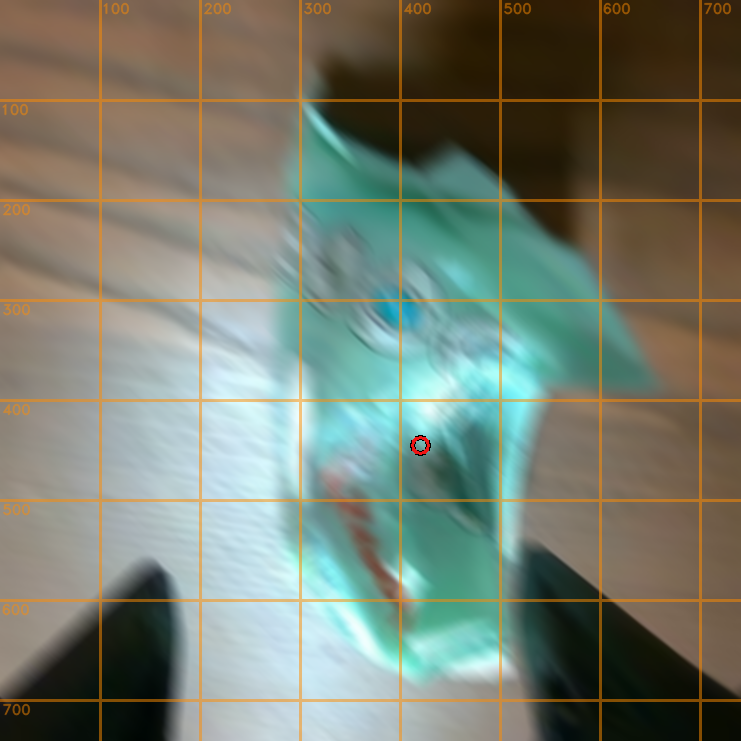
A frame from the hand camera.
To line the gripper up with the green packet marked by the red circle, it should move 16 mm to the right and 11 mm up.
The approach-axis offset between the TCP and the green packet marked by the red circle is 27 mm.
